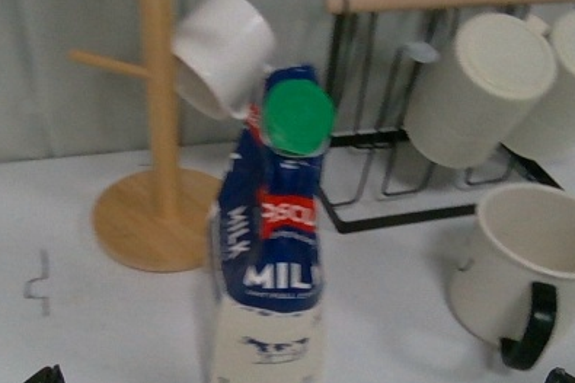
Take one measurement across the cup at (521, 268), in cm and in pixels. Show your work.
Actual size ≈ 11.7 cm
Endpoints: (476, 333), (572, 197)
Size in pixels = √((572 − 476)² + (333 − 197)²) = 166 px
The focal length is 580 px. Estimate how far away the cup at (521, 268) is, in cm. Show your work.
Distance from the camera = focal length × actual size / size in pixels = 580 × 11.7 / 166 = 40.9 cm
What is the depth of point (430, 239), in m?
0.501
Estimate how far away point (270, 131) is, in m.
0.244
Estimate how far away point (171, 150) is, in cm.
43.8
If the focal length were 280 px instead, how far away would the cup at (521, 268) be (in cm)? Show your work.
Distance from the camera = focal length × actual size / size in pixels = 280 × 11.7 / 166 = 19.7 cm
